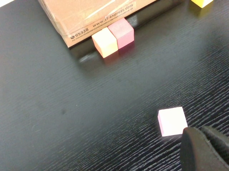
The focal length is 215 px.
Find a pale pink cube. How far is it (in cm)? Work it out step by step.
Position in the image: (171, 121)
Edges: (158, 124), (186, 119)
Apparent size = √((186 − 158)² + (124 − 119)²) = 28 px
Physical size ≈ 4.8 cm
Distance = focal length × physical size ÷ apparent size = 215 × 4.8 ÷ 28 = 36.9 cm
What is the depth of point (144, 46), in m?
0.437
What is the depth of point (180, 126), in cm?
33.2
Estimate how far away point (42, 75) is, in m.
0.435
